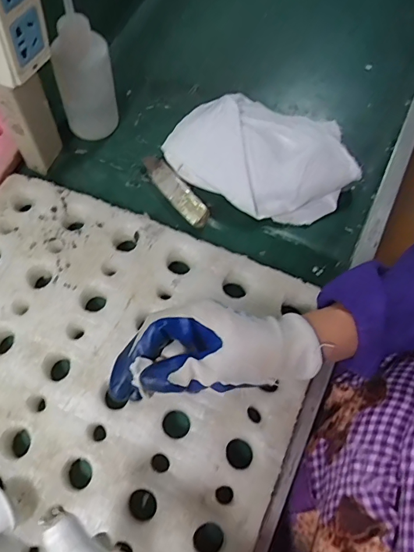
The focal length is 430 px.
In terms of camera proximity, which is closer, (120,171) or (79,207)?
(79,207)

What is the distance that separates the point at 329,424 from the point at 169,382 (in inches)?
7.58

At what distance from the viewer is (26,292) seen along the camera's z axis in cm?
40.1

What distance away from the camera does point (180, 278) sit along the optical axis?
422 millimetres

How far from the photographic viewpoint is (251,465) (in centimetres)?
35.6

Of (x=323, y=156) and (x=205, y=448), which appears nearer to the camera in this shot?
(x=205, y=448)

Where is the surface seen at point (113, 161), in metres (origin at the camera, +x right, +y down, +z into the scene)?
(-0.116, -0.138, 0.511)

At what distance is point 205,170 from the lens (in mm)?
492

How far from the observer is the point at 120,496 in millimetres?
340

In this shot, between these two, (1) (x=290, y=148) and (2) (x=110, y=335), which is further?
(1) (x=290, y=148)

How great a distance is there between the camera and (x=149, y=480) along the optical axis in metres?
0.348

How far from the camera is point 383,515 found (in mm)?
322

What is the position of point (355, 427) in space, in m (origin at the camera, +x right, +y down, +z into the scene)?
(0.125, 0.130, 0.373)

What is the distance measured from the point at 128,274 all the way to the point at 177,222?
101 mm

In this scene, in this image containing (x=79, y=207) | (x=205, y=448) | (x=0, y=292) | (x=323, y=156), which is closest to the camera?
(x=205, y=448)

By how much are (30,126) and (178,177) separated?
168mm

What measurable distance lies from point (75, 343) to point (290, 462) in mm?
228

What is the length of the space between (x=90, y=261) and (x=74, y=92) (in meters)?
0.194

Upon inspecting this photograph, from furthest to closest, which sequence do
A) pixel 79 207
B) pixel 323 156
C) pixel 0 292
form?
pixel 323 156, pixel 79 207, pixel 0 292

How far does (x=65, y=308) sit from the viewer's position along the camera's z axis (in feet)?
1.303

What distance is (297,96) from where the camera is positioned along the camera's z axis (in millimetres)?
576

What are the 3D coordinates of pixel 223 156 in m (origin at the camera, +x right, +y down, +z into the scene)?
(0.016, -0.134, 0.484)

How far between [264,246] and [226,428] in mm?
211
